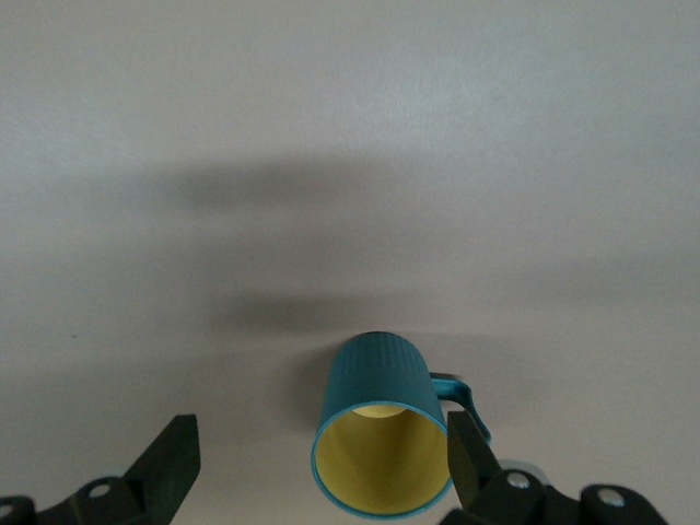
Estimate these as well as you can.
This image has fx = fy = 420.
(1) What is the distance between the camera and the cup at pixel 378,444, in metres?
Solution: 0.30 metres
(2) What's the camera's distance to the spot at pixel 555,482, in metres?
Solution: 0.35 metres
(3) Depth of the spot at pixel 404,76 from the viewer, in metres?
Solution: 0.27 metres
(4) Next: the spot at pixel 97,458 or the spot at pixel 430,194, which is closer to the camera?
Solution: The spot at pixel 430,194
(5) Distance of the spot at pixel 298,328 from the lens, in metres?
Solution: 0.32 metres
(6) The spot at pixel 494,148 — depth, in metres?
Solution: 0.28 metres
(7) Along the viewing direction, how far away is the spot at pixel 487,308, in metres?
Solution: 0.31 metres
